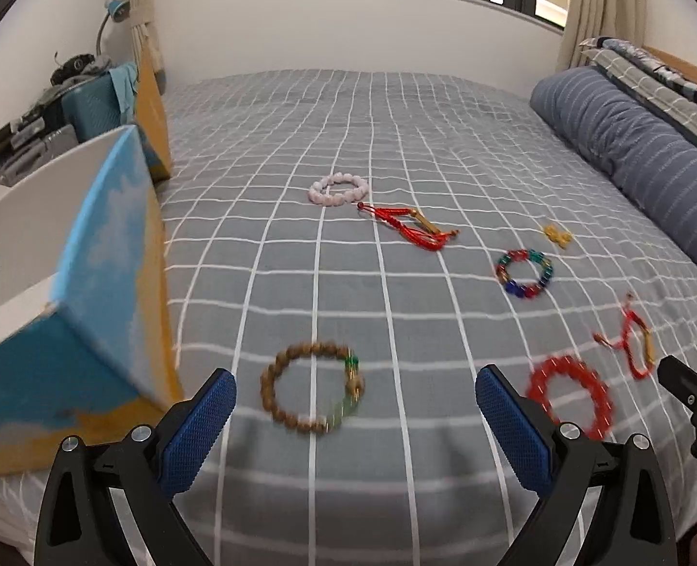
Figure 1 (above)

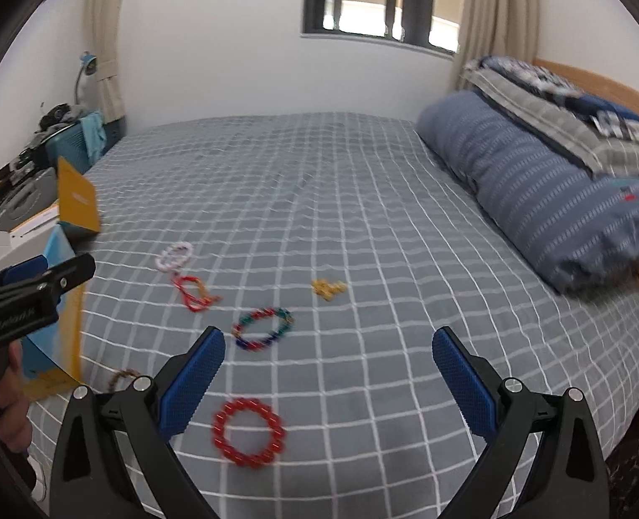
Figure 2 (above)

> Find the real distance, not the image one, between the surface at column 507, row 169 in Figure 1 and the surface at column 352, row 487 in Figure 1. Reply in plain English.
As the crow flies, the surface at column 507, row 169 in Figure 1 to the surface at column 352, row 487 in Figure 1 is 20.4 inches.
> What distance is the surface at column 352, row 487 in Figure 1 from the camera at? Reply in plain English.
From the lens, the surface at column 352, row 487 in Figure 1 is about 4.8 inches away.
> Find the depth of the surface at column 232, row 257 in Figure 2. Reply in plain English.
Measured from the camera, the surface at column 232, row 257 in Figure 2 is 15.6 inches away.
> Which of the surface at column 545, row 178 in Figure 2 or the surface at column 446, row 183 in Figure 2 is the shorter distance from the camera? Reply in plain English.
Between the surface at column 545, row 178 in Figure 2 and the surface at column 446, row 183 in Figure 2, the one more in the foreground is the surface at column 545, row 178 in Figure 2.
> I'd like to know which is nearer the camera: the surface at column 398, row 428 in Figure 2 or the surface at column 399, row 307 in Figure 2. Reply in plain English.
Between the surface at column 398, row 428 in Figure 2 and the surface at column 399, row 307 in Figure 2, the lens is nearest to the surface at column 398, row 428 in Figure 2.
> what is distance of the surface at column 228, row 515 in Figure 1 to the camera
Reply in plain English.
The surface at column 228, row 515 in Figure 1 has a depth from the camera of 4.2 inches.
